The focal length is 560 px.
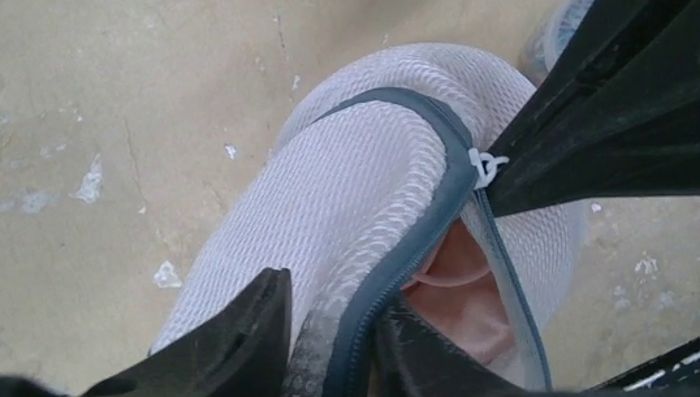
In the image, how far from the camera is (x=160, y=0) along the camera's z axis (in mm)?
313

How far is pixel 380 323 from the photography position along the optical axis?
4.24 inches

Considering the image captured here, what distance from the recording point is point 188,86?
0.319 m

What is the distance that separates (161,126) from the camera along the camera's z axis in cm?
32.4

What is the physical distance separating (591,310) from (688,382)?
0.234ft

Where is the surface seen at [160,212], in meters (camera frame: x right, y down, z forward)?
(-0.111, 0.008, 0.331)

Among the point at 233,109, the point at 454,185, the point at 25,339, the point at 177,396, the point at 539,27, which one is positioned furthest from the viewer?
the point at 25,339

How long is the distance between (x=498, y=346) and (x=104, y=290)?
25.6 cm

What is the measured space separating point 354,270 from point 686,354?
0.954 feet

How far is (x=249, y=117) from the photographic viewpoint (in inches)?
12.61

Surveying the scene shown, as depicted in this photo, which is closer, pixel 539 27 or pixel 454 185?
pixel 454 185

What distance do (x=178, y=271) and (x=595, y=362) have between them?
253 mm

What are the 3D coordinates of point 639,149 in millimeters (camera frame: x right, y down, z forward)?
(68, -12, 130)

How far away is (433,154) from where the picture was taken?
0.148 meters

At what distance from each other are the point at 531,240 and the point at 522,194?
0.033m

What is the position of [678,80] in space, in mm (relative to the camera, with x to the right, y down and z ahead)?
(62, -22, 104)

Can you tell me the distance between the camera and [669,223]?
31.6 centimetres

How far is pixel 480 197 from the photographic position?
15.4 cm

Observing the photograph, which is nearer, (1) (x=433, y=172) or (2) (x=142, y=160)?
(1) (x=433, y=172)

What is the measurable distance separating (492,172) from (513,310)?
0.044 metres

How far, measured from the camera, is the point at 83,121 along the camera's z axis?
12.82 inches

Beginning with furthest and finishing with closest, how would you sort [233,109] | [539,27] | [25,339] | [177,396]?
[25,339] > [233,109] > [539,27] > [177,396]

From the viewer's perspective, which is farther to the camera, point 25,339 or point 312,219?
point 25,339
